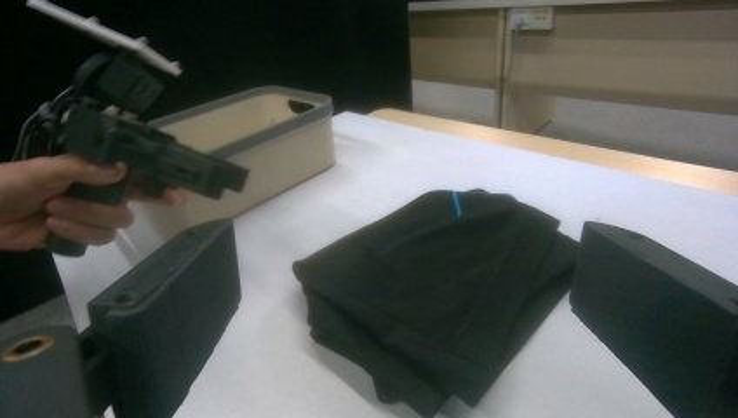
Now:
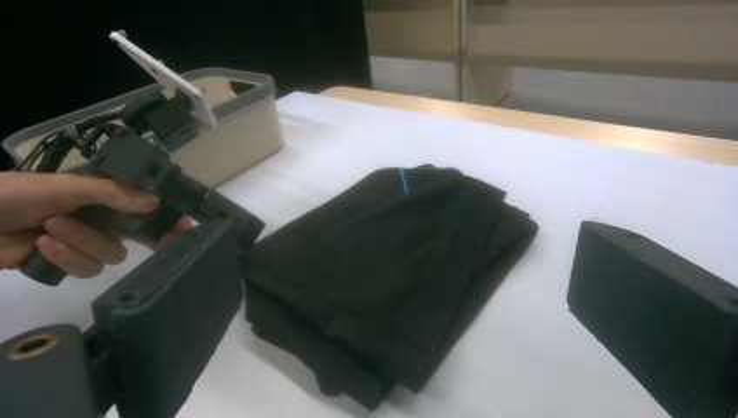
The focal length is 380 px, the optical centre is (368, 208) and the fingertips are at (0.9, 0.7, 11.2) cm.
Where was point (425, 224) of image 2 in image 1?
[479, 246]
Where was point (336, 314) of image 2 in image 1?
[395, 325]
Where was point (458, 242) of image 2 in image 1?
[512, 266]
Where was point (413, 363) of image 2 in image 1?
[469, 377]
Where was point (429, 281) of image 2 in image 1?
[484, 300]
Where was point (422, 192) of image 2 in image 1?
[475, 215]
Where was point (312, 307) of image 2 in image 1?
[372, 316]
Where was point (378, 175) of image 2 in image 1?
[431, 196]
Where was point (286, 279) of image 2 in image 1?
[346, 289]
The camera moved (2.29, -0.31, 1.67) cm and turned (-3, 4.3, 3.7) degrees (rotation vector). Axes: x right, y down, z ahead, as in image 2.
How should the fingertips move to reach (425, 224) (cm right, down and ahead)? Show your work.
In image 1: (479, 246)
Lens distortion: small
With the camera's turn undone = (479, 246) rotated by (3, -4.3, -3.7) degrees = (450, 219)
Shift in x = 450 - 425 = 25 px
Pixels from centre = 450 - 368 = 82 px
Depth = (focal length * move right - pixels from centre * move ahead) / shift = (380 * 2.29 - 82 * 1.67) / 25 = (870.2 - 136.94) / 25 = 733.26 / 25 = 29.3 cm
Right of the camera = (x - centre x) * depth / focal length = (425 - 368) * 29.3 / 380 = 4.4 cm
Down from the camera = (y - centre y) * depth / focal length = (224 - 208) * 29.3 / 380 = 1.2 cm
Offset = (right, down, depth) - fingertips = (4.4, 1.2, 29.3) - (0.9, 0.7, 11.2) = (3.5, 0.5, 18.1) cm
Between the fingers? no
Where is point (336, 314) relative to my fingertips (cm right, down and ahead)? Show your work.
In image 1: (395, 325)
Lens distortion: small
With the camera's turn undone = (395, 325) rotated by (3, -4.3, -3.7) degrees = (373, 302)
Shift in x = 373 - 336 = 37 px
Pixels from centre = 373 - 368 = 5 px
Depth = (focal length * move right - pixels from centre * move ahead) / shift = (380 * 2.29 - 5 * 1.67) / 37 = (870.2 - 8.35) / 37 = 861.85 / 37 = 23.3 cm
Right of the camera = (x - centre x) * depth / focal length = (336 - 368) * 23.3 / 380 = -2.0 cm
Down from the camera = (y - centre y) * depth / focal length = (314 - 208) * 23.3 / 380 = 6.5 cm
Offset = (right, down, depth) - fingertips = (-2.0, 6.5, 23.3) - (0.9, 0.7, 11.2) = (-2.9, 5.8, 12.1) cm
Between the fingers? no
